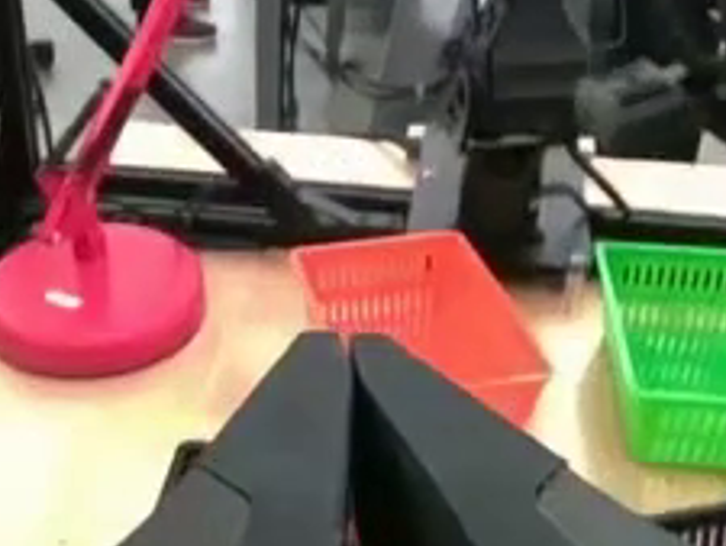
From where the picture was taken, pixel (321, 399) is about 9 centimeters away.
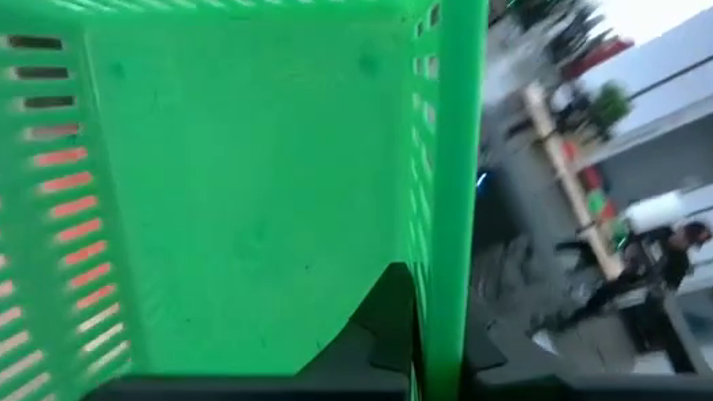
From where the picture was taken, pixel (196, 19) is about 18 centimeters away.
